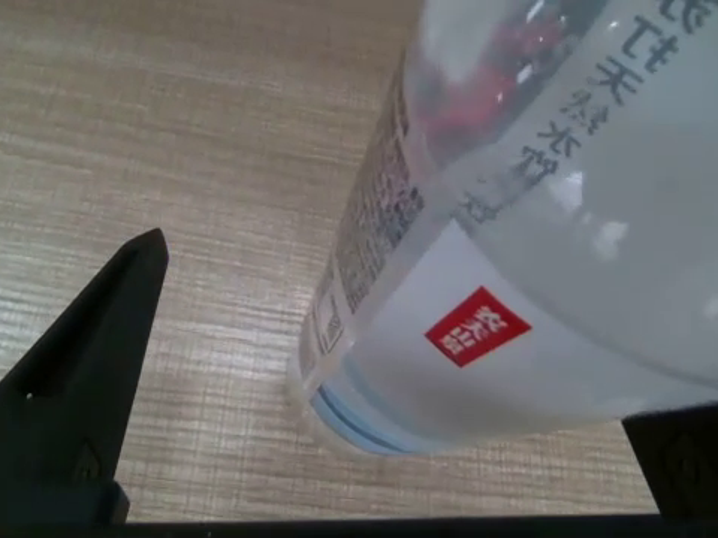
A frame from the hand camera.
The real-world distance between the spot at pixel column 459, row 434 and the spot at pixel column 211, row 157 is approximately 16.5 cm.
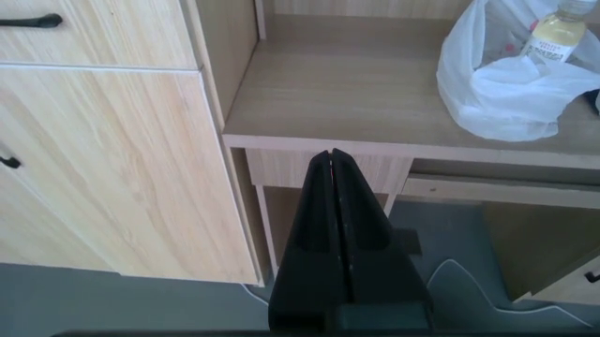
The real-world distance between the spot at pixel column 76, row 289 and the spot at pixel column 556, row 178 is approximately 126.9 cm.
